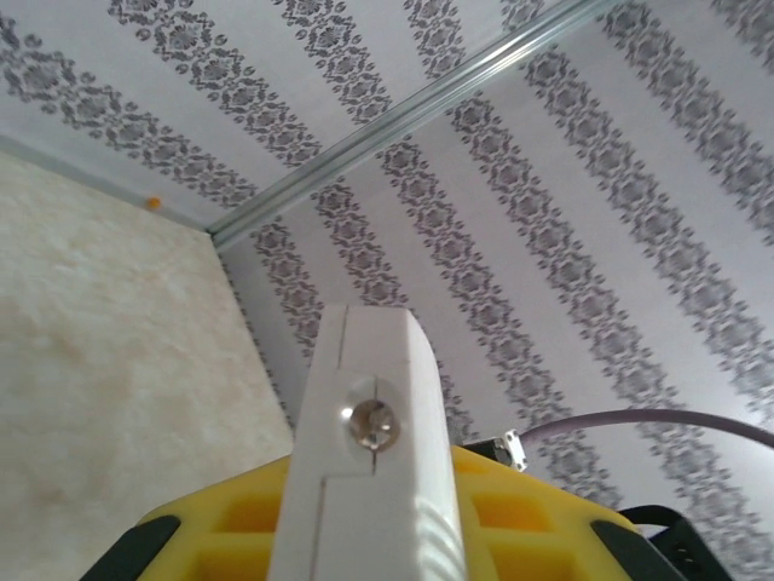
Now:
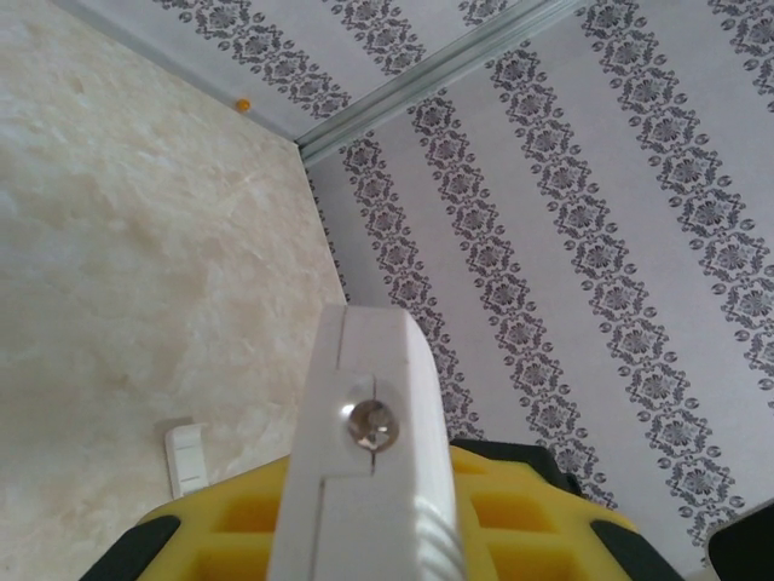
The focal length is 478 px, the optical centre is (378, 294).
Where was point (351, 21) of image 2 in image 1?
[252, 127]
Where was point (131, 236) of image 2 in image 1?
[55, 350]
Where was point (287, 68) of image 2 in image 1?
[195, 168]
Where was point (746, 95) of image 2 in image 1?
[583, 177]
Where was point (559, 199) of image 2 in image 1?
[450, 267]
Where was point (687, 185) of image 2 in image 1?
[551, 250]
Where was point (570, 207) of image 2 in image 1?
[460, 274]
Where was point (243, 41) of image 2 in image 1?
[152, 150]
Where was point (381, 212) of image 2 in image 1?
[295, 290]
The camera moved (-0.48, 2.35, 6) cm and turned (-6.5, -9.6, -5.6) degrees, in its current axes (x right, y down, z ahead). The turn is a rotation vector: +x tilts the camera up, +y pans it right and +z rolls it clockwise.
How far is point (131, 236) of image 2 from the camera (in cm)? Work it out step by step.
Match in image 1: (55, 350)
Lens distortion: small
Corrected for the turn = (55, 350) rotated by (6.5, 9.6, 5.6) degrees = (160, 268)
Parallax in y = 268 - 236 = 32 px
Pixels from centre = 268 - 294 = -26 px
Depth = (focal length * move down - pixels from centre * move ahead) / parallax = (478 * 2.35 - (-26) * 6) / 32 = (1123.3 - (-156)) / 32 = 1279.3 / 32 = 40.0 cm
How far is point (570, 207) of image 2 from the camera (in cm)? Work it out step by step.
Match in image 1: (460, 274)
Lens distortion: small
Corrected for the turn = (460, 274) rotated by (6.5, 9.6, 5.6) degrees = (551, 230)
Parallax in y = 230 - 207 = 23 px
Pixels from centre = 230 - 294 = -64 px
Depth = (focal length * move down - pixels from centre * move ahead) / parallax = (478 * 2.35 - (-64) * 6) / 23 = (1123.3 - (-384)) / 23 = 1507.3 / 23 = 65.5 cm
